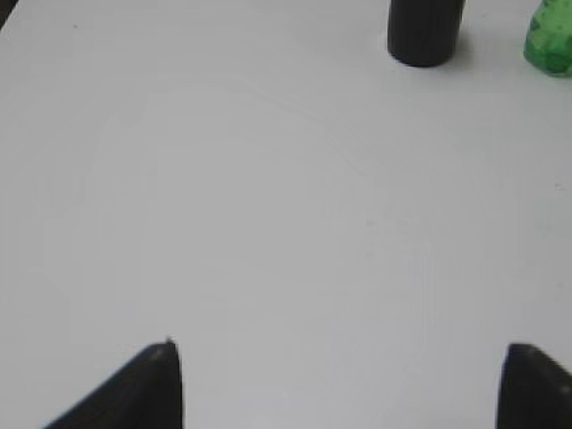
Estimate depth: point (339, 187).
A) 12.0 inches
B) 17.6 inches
B
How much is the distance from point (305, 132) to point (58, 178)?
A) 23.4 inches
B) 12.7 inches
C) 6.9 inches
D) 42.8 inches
C
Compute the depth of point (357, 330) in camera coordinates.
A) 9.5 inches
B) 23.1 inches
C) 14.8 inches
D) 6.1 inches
C
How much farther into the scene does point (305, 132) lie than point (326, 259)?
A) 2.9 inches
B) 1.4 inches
A
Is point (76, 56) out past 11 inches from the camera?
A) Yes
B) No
A
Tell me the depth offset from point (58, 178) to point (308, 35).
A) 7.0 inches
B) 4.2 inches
B
